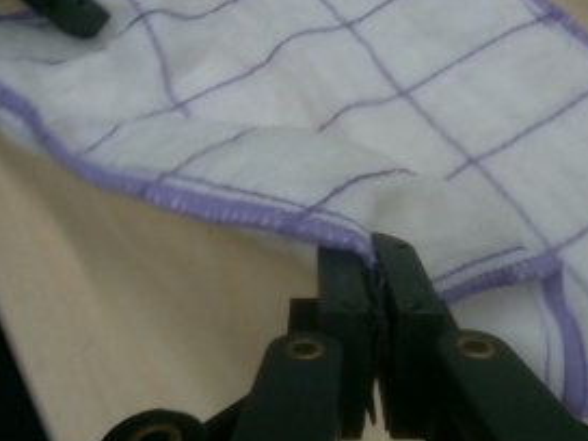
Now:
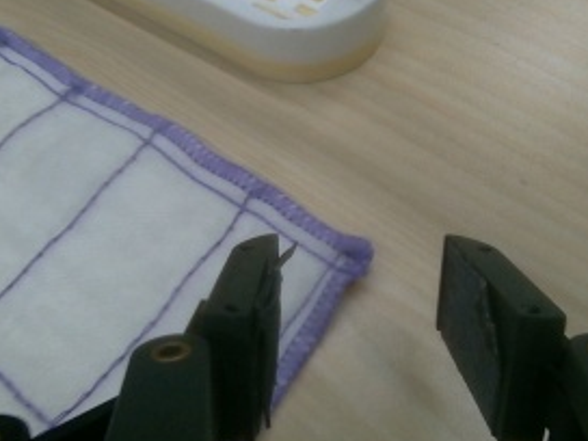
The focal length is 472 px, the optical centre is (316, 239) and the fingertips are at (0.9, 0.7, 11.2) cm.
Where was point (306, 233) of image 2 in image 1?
out of view
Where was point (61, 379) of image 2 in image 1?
[553, 224]
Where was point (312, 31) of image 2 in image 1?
out of view
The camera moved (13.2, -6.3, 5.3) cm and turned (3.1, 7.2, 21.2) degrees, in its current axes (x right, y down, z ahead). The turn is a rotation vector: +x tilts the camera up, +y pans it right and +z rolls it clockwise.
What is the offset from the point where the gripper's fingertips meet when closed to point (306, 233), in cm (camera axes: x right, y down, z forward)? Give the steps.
Match in image 1: out of view, so can't triangulate
Depth ≈ 14.9 cm
Right of the camera = (x - centre x) * depth / focal length = (306 - 316) * 14.9 / 472 = -0.3 cm
Down from the camera = (y - centre y) * depth / focal length = (233 - 239) * 14.9 / 472 = -0.2 cm
Offset = (right, down, depth) - fingertips = (-0.3, -0.2, 14.9) - (0.9, 0.7, 11.2) = (-1.2, -0.9, 3.7) cm
Between the fingers? no
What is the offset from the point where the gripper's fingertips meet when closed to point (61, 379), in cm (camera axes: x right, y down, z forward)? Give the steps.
Match in image 1: (553, 224)
Lens distortion: small
With the camera's turn undone = (553, 224) rotated by (-3.1, -7.2, -21.2) degrees = (468, 180)
Disparity in x = 468 - 61 = 407 px
Pixels from centre = 468 - 316 = 152 px
Depth = (focal length * move right - pixels from centre * move ahead) / disparity = (472 * 13.2 - 152 * 5.3) / 407 = (6230.4 - 805.6) / 407 = 5424.8 / 407 = 13.3 cm
Right of the camera = (x - centre x) * depth / focal length = (61 - 316) * 13.3 / 472 = -7.2 cm
Down from the camera = (y - centre y) * depth / focal length = (379 - 239) * 13.3 / 472 = 3.9 cm
Offset = (right, down, depth) - fingertips = (-7.2, 3.9, 13.3) - (0.9, 0.7, 11.2) = (-8.1, 3.2, 2.1) cm
Between the fingers? no
